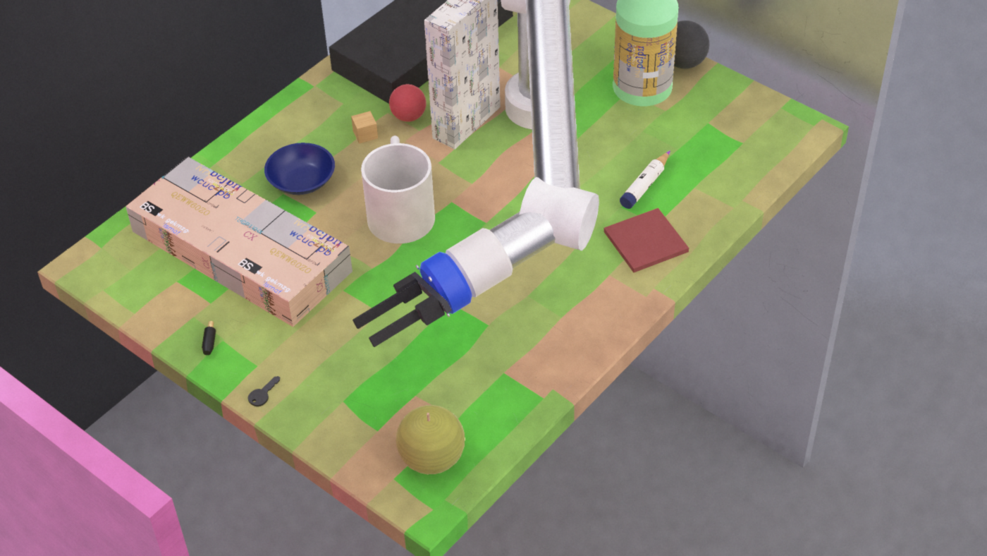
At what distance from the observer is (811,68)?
189.8cm

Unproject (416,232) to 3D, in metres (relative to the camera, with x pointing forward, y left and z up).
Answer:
(1.736, 0.083, 0.049)

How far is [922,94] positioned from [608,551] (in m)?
1.149

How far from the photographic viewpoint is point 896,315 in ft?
8.516

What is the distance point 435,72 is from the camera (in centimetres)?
176.8

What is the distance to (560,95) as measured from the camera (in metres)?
1.605

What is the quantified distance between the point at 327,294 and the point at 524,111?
32.7 centimetres

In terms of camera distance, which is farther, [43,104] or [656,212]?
[43,104]

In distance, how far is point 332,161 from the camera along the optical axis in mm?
1799

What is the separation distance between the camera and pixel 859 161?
193.9 centimetres

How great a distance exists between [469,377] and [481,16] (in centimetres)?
40.9

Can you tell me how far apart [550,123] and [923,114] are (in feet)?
4.953

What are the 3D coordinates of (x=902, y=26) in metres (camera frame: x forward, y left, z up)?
(3.078, -0.783, 0.481)

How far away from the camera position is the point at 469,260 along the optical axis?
1534 millimetres

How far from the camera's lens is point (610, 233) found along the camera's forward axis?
1.735m

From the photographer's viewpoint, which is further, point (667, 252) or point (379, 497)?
point (667, 252)

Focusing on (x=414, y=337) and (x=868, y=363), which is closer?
(x=414, y=337)

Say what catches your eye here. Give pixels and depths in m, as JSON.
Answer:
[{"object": "mug", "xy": [398, 206], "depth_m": 1.699}, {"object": "box", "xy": [240, 240], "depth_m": 1.694}]
